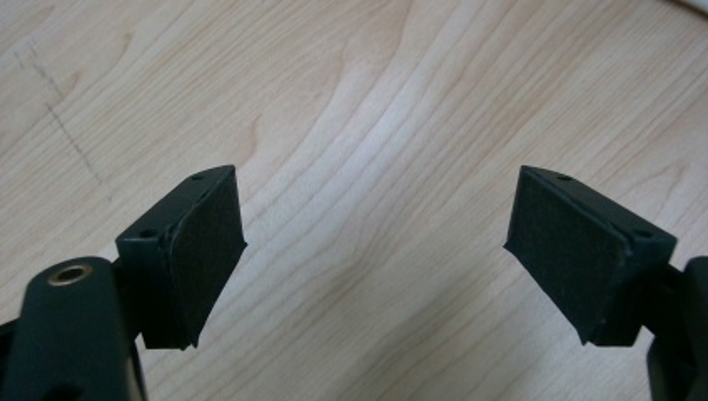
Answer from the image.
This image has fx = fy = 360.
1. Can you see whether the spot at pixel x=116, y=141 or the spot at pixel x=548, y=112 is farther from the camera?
spot at pixel x=116, y=141
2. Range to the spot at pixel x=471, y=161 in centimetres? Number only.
14.2
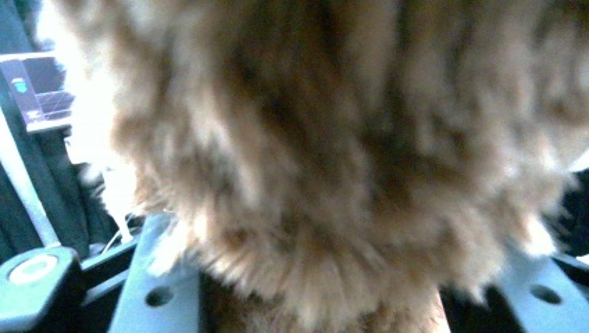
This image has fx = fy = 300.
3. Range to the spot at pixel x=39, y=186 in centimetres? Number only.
154.8
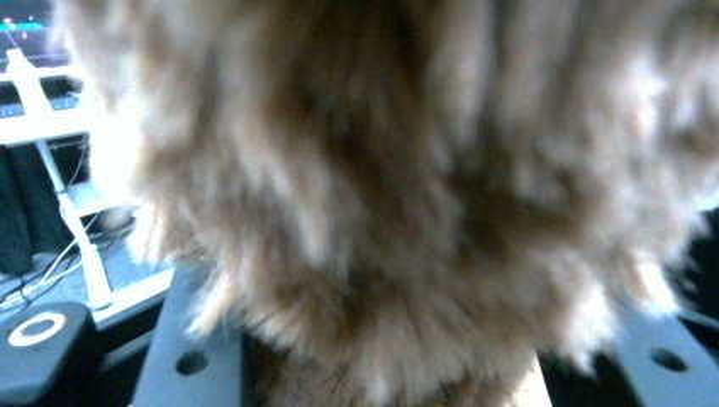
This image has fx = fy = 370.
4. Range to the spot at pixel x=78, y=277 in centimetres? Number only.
167.0
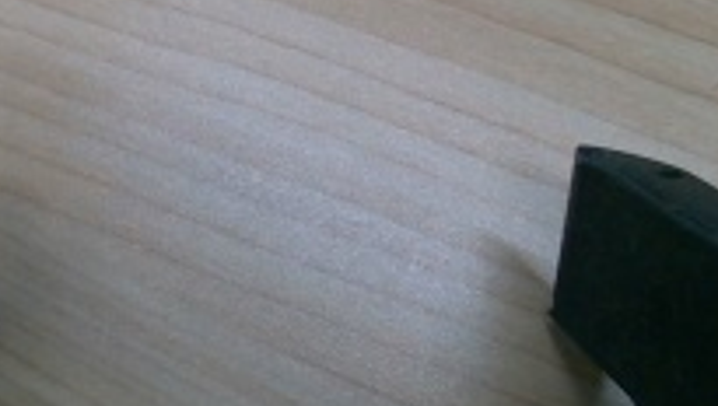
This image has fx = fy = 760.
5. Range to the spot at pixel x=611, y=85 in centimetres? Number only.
13.6
